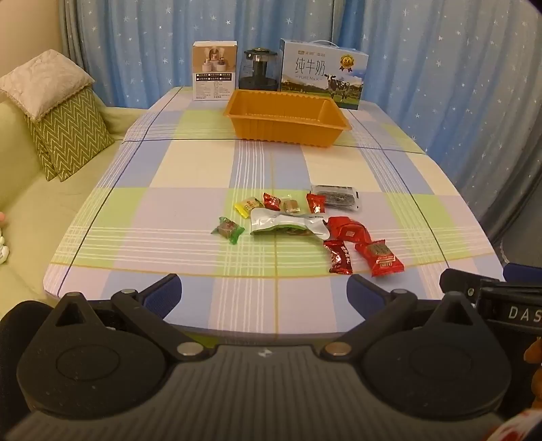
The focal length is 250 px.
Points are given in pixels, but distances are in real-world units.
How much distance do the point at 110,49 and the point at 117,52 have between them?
0.082 meters

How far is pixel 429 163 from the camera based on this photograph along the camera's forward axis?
0.561 m

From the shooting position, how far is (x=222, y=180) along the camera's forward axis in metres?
0.445

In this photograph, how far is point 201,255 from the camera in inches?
12.94

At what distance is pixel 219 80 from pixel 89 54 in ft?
3.414

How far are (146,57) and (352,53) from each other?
3.305ft

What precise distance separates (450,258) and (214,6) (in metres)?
1.157

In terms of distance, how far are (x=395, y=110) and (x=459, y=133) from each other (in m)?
0.380

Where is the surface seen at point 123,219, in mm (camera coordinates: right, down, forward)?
(-224, 7, 360)

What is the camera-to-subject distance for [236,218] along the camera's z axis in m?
0.381

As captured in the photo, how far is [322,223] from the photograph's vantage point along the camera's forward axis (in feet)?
1.135

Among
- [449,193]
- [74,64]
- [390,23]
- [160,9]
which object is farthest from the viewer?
[74,64]

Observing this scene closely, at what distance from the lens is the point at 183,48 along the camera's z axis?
0.937 meters

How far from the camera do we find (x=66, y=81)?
78.7cm

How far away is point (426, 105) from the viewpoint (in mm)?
825

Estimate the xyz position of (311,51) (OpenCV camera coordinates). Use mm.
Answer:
(141, -486, 634)

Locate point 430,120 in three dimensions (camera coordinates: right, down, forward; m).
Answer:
(0.712, -0.402, 0.859)

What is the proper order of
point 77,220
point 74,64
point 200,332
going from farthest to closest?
point 74,64 → point 77,220 → point 200,332

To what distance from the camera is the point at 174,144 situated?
1.721ft

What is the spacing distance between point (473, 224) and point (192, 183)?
1.902ft

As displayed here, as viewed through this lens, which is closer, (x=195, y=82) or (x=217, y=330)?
(x=217, y=330)

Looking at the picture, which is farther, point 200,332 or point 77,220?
point 77,220

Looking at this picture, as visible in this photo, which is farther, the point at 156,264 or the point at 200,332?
the point at 156,264
